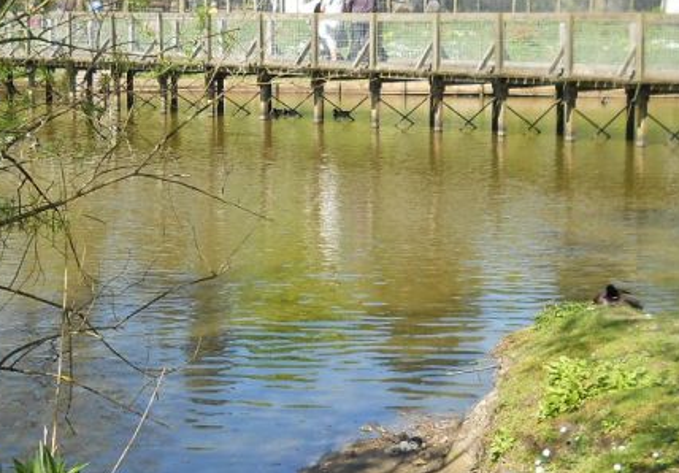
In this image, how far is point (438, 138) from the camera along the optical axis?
1249 inches

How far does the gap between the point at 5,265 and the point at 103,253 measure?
152 cm

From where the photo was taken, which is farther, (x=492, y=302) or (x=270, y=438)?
(x=492, y=302)

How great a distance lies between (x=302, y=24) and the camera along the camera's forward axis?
3283 cm

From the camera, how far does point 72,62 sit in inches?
276

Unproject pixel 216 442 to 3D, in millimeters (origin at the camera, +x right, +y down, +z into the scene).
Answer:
(-851, 1420, 10596)

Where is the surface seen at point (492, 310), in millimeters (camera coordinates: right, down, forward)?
(1475, 711, 14830)

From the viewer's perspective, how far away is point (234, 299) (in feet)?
50.4

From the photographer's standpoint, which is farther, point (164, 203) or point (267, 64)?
point (267, 64)

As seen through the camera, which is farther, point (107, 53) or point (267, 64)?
point (267, 64)

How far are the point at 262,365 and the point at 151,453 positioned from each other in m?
2.41

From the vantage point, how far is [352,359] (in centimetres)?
1287

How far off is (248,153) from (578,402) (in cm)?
2126

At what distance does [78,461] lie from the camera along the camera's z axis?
32.7ft

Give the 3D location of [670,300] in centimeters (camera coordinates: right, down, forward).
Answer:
(323, 63, 1507)

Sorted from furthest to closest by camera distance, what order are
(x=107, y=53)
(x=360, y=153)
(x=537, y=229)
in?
(x=360, y=153), (x=537, y=229), (x=107, y=53)

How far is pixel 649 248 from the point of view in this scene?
1836cm

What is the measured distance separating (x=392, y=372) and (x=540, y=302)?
10.1ft

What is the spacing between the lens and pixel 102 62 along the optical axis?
7277mm

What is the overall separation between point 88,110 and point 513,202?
16.3m

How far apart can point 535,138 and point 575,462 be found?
79.6 feet

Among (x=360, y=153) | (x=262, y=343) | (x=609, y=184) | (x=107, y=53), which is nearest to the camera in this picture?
(x=107, y=53)

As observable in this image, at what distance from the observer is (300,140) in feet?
105
